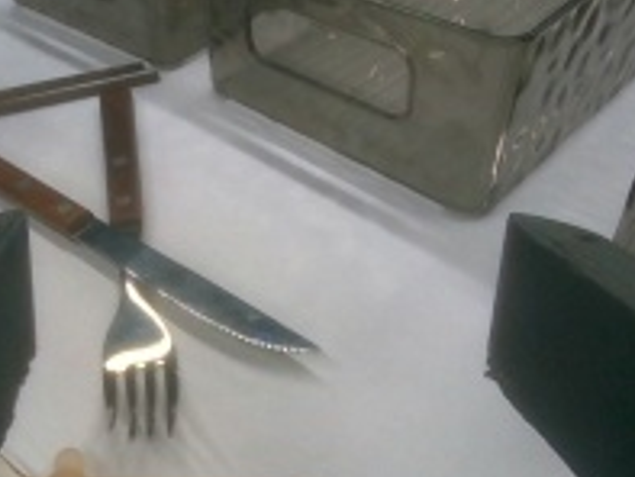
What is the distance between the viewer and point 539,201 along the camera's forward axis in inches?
11.45

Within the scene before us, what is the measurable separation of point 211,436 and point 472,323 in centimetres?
9.5

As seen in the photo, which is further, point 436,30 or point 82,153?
point 82,153

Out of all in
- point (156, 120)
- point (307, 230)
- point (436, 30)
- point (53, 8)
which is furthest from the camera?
point (53, 8)

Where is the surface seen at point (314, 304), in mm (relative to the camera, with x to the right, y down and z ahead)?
(-2, 23, 249)

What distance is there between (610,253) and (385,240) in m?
0.180

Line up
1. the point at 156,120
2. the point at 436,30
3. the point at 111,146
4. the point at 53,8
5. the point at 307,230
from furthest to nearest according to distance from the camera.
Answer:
the point at 53,8, the point at 156,120, the point at 111,146, the point at 307,230, the point at 436,30

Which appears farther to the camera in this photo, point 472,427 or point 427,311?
point 427,311

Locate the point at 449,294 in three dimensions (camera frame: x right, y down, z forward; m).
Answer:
(0.044, 0.019, 0.255)

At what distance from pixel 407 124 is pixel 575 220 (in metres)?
0.073

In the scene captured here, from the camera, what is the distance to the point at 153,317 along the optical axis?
24.1 centimetres

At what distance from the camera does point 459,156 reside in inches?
10.42

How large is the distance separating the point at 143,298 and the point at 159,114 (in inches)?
4.66

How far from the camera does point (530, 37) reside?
231 millimetres

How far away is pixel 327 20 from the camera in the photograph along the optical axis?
0.267m

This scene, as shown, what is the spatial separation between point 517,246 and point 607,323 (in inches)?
0.67

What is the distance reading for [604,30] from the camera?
28.3 centimetres

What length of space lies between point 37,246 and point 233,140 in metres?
0.102

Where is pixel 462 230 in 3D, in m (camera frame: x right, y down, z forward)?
(0.053, -0.003, 0.278)

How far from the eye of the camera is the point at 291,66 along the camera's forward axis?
30.7 centimetres

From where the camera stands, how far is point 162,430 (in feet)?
0.690

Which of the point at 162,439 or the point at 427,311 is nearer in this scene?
the point at 162,439

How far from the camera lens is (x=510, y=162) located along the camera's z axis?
0.274m
